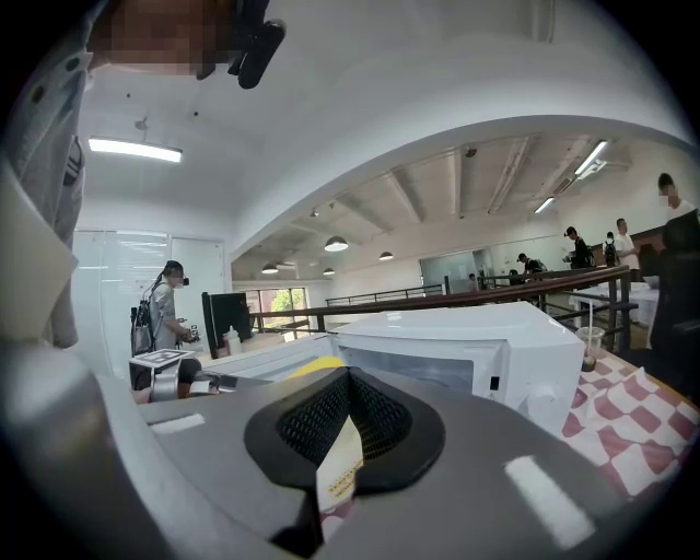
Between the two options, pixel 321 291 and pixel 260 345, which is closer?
pixel 260 345

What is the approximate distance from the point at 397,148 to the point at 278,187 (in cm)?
157.6

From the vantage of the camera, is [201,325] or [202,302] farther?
[201,325]

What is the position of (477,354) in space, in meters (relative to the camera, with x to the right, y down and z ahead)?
(0.174, 0.099, 0.186)

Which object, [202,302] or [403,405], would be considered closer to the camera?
[403,405]

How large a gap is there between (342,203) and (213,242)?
9.303ft

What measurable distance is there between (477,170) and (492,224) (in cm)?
200.0

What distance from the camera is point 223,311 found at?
1235 millimetres

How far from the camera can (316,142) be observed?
1.521 m

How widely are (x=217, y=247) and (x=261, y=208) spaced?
3.975 feet

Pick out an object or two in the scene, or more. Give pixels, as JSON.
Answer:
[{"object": "corn", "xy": [312, 369]}]

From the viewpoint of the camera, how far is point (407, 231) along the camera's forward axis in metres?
5.072

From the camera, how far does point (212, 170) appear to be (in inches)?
81.12

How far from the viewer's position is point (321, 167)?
148.8 centimetres

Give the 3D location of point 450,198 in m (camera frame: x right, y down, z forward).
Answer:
(2.718, -2.346, 3.871)

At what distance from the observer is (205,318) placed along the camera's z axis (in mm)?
878

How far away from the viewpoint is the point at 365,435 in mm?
81

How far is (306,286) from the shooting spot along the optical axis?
17.552 feet
